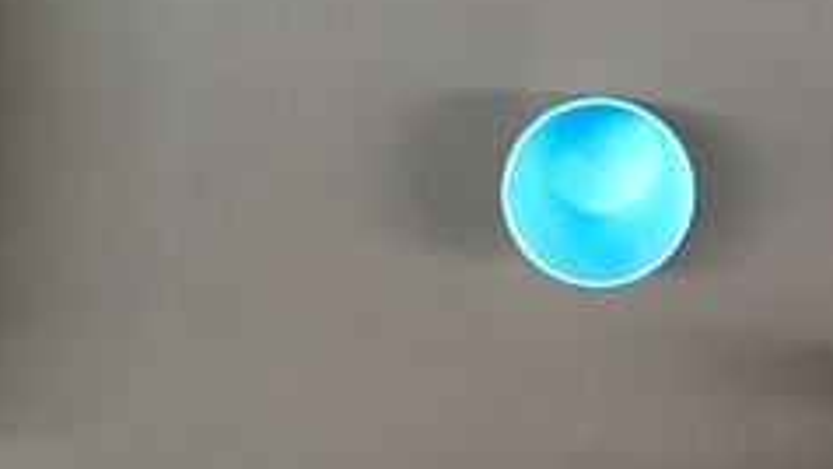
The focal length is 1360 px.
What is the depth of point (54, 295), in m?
0.65
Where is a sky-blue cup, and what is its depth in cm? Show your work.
Pixel: (600, 180)
Opposite edges: (502, 192), (694, 192)
Span in the image = 694 − 502 = 192 px
Real span ≈ 8.4 cm
Depth = focal length × real span / span in the image = 1360 × 8.4 / 192 = 59.5 cm
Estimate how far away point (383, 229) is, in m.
0.64
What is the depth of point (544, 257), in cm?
57.9
